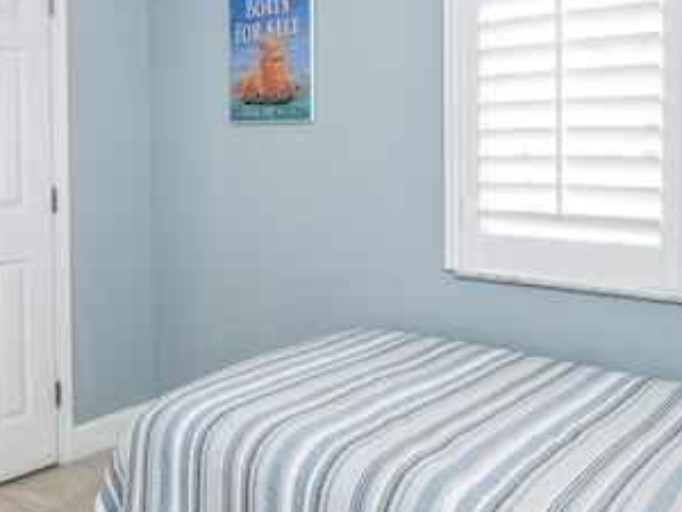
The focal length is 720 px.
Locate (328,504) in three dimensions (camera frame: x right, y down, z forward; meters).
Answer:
(-0.04, 0.47, 1.47)

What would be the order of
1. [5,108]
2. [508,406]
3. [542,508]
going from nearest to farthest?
[542,508]
[508,406]
[5,108]

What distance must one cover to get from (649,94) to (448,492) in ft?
4.07

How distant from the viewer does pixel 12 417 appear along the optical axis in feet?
9.33

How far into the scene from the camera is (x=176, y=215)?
3213mm

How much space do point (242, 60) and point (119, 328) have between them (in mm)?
1346

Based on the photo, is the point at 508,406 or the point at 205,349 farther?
the point at 205,349

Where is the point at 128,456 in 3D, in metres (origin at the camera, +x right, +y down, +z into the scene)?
(-0.54, 0.50, 1.80)

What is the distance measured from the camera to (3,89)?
262 centimetres

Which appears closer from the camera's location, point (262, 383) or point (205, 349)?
point (262, 383)

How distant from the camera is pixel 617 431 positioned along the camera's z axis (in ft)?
5.59

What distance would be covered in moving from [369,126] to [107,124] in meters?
1.23

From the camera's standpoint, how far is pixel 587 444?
63.8 inches

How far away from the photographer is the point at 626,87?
2.08 metres

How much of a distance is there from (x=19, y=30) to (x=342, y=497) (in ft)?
7.22

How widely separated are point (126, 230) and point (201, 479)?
1809 mm

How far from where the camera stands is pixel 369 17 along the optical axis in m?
2.51

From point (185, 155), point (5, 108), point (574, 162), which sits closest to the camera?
point (574, 162)

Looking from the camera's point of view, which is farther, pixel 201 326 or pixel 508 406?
pixel 201 326

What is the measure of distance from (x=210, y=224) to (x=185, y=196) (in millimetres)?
194

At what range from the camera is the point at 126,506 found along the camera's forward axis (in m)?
1.79

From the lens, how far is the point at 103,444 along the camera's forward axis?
3235 mm

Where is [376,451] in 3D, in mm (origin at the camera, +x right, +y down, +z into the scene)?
(58, 382, 1527)
